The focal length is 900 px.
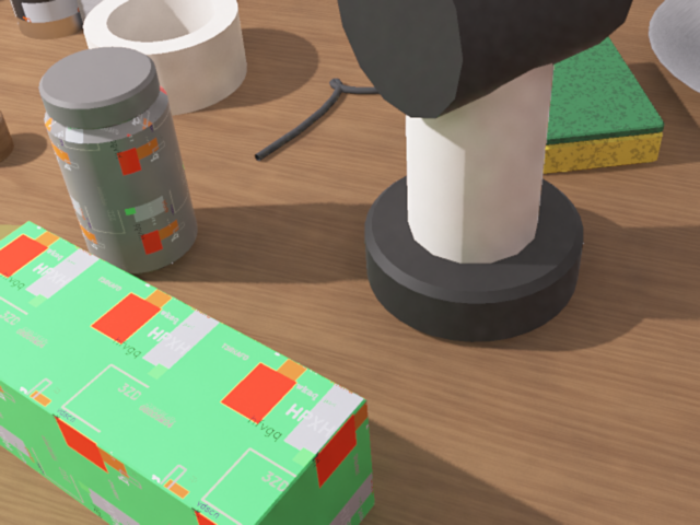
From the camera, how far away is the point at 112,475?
0.340 m

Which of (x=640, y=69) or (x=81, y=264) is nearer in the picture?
(x=81, y=264)

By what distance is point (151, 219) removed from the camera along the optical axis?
473 millimetres

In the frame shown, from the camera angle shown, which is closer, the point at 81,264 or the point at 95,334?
the point at 95,334

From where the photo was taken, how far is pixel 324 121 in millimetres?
602

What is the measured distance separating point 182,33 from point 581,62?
0.295 meters

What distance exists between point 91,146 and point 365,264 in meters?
0.158

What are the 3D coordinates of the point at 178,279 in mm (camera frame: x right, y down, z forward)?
(-94, 9, 497)

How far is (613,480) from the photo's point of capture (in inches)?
15.21

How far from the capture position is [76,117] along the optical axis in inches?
16.88

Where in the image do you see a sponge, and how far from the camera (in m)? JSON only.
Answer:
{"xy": [599, 114], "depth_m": 0.540}

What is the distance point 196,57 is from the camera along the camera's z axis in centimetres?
59.8

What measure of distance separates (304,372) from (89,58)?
8.46 inches

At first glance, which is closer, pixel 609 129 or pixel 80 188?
pixel 80 188

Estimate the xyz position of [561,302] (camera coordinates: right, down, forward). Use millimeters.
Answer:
(106, 20, 451)

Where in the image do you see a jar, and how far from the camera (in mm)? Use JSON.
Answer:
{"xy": [119, 156], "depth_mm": 442}

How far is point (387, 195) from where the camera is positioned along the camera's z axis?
484mm

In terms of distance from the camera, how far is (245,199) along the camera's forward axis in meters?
0.545

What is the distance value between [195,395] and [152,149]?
15.8cm
